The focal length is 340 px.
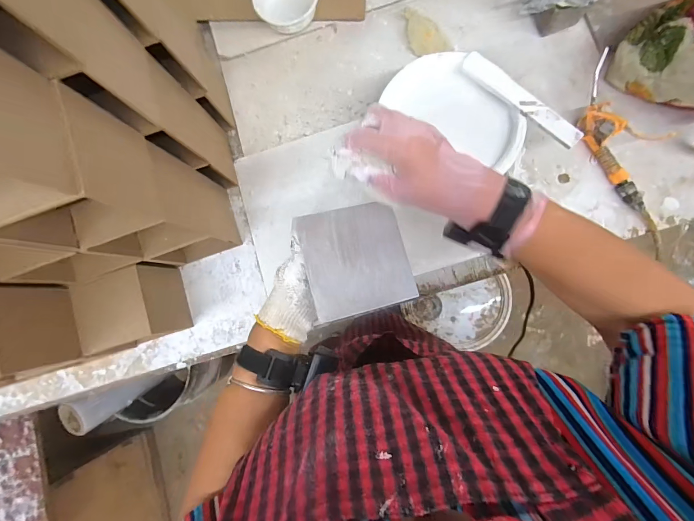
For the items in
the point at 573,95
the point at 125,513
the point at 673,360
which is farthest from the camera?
the point at 125,513

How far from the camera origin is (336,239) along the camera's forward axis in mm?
348

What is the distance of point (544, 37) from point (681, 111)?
25.4 cm

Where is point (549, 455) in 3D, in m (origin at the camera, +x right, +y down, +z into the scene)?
(0.121, 0.116, 0.200)

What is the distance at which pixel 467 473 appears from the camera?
0.193m

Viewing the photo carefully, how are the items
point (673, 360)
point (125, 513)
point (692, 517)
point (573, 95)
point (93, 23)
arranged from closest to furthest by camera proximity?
point (692, 517)
point (673, 360)
point (93, 23)
point (573, 95)
point (125, 513)

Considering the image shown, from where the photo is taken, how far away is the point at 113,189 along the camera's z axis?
387 millimetres

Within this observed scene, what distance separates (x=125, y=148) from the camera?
37.9 cm

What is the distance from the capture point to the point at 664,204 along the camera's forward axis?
55.8 centimetres

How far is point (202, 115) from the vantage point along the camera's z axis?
21.61 inches

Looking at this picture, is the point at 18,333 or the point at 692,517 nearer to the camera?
the point at 692,517

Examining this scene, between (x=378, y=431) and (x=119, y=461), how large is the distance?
1368mm

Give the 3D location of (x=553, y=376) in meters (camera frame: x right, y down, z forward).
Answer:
(0.163, 0.091, 0.264)

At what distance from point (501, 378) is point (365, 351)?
0.185 m

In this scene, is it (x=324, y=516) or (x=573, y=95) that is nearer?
(x=324, y=516)

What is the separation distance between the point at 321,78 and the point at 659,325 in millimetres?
615

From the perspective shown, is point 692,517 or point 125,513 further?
point 125,513

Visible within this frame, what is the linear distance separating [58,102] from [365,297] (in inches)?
12.45

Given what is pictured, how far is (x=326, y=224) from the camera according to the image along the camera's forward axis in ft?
1.143

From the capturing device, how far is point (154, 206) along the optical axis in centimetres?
43.8

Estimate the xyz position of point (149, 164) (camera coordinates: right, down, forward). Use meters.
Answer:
(-0.235, -0.114, 0.409)

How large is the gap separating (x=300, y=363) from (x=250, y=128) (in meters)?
0.467

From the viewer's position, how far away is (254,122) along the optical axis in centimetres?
64.2
